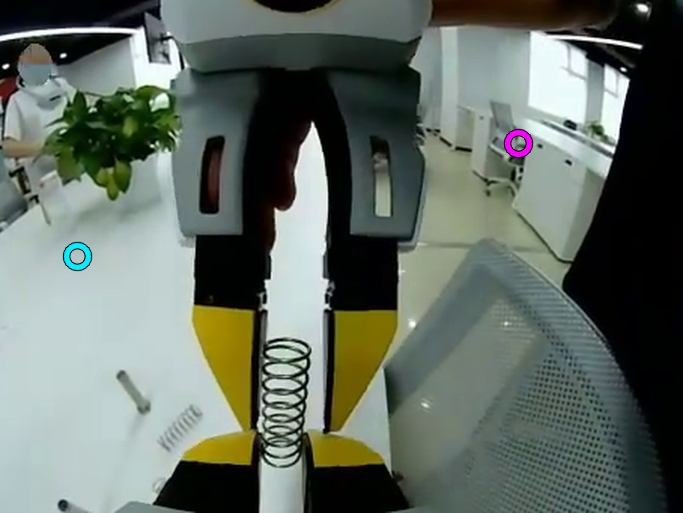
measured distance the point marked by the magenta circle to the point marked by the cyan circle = 3.00 m.
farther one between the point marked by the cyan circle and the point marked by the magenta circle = The point marked by the magenta circle.
